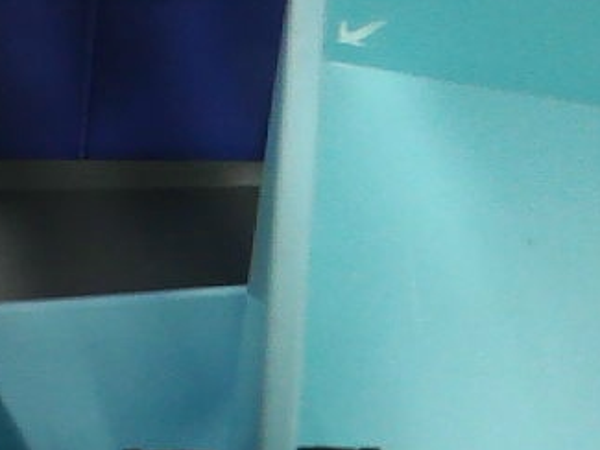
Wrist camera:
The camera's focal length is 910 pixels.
Q1. Say which is nearer to the lens: the point at [144, 384] or the point at [65, 242]. Tell me briefly.
A1. The point at [144, 384], by the look of it.

Q2. What depth would a depth sensor at the camera report for the dark grey tray at [69, 225]? Answer in a sentence.
A2. I'd estimate 22 inches.

Q3. Which is more close to camera, the point at [264, 327] or the point at [584, 270]? Tell me briefly.
A3. Going with the point at [264, 327].

Q4. Depth comparison between the point at [113, 67] and the point at [329, 294]: which is farther? Answer in a sentence.
A4. The point at [113, 67] is the more distant one.

Q5. What is the depth value of the point at [442, 251]? Tell me briefly.
A5. 9 inches, roughly.

Q6. Not the pixel distance, the real one: how far is the point at [65, 242] from the point at [113, 67]? Tell me briefly.
A6. About 4 inches, straight-line.

Q7. what is distance between the point at [442, 251] and the dark grey tray at [69, 225]
Tell me briefly.
A7. Straight line: 15 inches.

